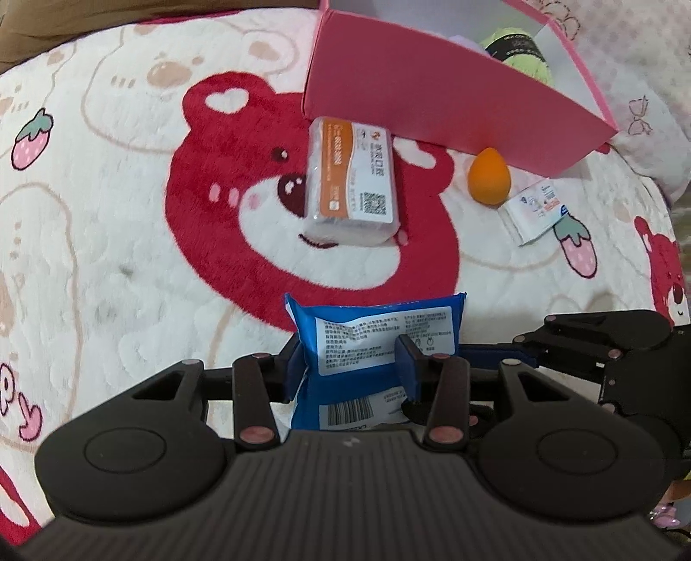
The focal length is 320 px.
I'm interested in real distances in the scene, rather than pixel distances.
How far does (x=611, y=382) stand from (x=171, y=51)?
0.429 meters

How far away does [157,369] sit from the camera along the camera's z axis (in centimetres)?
16.2

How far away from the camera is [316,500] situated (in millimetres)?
43

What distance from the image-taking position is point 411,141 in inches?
10.59

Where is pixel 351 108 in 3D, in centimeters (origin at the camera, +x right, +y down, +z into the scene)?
(0.1, -12.3, 23.0)

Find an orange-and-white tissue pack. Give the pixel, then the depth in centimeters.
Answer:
(352, 184), 20.2 centimeters

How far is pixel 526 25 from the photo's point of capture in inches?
11.00

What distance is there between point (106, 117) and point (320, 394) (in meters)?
0.292

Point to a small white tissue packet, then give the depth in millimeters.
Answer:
(536, 212), 258 millimeters

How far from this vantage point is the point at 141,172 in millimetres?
200

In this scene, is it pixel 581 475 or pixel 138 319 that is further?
pixel 138 319

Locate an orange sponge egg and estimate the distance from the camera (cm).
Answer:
(490, 174), 24.1 cm

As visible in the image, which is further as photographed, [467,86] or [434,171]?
[434,171]

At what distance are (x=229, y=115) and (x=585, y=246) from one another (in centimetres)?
37.3

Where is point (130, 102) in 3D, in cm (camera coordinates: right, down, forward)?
(-20.1, -15.0, 21.6)

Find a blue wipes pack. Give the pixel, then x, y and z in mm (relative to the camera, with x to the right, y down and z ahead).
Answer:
[367,340], at (9, 35, 150)

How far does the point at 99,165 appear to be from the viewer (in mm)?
193

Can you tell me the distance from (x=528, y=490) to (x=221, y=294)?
0.598ft

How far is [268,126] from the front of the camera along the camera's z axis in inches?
9.31

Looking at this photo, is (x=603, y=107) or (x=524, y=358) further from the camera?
(x=603, y=107)

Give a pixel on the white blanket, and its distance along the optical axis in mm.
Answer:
(108, 237), 179 mm

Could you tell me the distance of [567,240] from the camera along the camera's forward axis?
0.281 m

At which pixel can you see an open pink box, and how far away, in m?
(432, 90), 0.205 m
